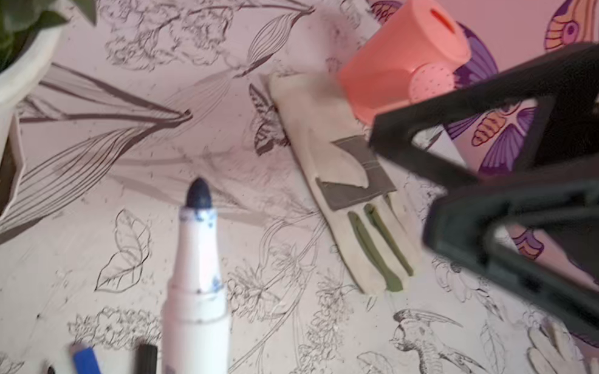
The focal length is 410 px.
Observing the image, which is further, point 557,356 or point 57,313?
point 557,356

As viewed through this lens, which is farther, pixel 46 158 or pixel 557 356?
pixel 557 356

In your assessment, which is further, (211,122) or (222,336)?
(211,122)

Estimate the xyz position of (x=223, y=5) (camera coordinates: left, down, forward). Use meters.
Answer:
(0.097, -0.207, 0.510)

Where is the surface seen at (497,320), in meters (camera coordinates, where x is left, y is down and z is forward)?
(-0.224, 0.152, 0.558)

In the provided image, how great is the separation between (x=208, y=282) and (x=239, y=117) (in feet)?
1.243

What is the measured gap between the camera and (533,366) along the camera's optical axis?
1.837ft

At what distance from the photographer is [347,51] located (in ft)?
2.135

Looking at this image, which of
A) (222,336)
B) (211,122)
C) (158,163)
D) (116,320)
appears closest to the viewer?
(222,336)

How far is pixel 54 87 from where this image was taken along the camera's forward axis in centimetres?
30.3

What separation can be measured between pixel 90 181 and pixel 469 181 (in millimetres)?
246

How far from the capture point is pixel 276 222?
0.397 meters

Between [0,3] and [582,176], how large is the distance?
0.175m

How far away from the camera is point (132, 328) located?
0.259m

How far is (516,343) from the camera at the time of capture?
1.835 ft

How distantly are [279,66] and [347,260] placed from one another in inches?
9.33

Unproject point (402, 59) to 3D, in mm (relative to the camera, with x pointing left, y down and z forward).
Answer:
(-106, -132, 521)

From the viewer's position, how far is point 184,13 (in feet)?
1.498

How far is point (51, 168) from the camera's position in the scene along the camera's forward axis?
271 mm

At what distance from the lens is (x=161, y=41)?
1.348 ft

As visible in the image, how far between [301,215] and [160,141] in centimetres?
15.6

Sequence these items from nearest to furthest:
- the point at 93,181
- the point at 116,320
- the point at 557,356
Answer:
the point at 116,320, the point at 93,181, the point at 557,356

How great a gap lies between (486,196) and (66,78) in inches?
12.74
